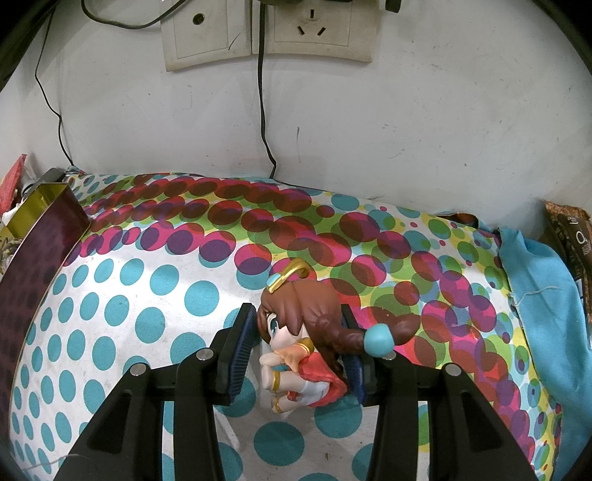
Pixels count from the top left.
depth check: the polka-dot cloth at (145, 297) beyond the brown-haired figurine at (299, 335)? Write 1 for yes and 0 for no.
1
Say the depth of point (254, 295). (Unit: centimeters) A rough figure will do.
12 centimeters.
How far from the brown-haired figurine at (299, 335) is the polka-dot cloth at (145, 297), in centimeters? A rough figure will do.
10 centimeters.
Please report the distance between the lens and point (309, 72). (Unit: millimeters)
117 millimeters.
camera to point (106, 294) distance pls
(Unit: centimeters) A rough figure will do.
12 centimeters.
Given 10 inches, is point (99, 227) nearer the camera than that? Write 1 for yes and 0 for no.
1
